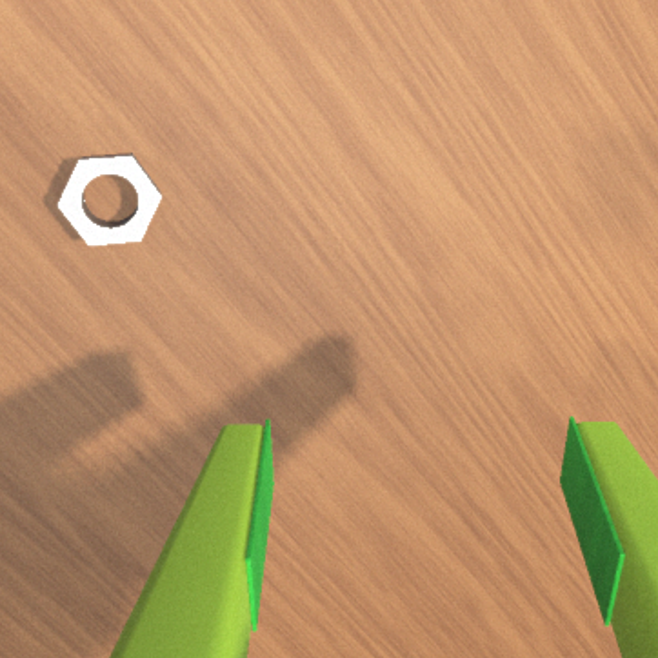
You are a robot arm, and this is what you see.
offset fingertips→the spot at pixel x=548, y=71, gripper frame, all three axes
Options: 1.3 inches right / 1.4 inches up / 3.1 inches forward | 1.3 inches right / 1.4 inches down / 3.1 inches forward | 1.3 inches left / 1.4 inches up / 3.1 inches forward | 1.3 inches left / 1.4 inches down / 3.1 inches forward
1.3 inches right / 1.4 inches up / 3.1 inches forward
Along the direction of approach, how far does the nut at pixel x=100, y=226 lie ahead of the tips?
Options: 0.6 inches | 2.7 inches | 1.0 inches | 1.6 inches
1.6 inches
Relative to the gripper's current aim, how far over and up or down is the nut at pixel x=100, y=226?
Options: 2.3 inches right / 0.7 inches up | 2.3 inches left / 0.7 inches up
2.3 inches left / 0.7 inches up
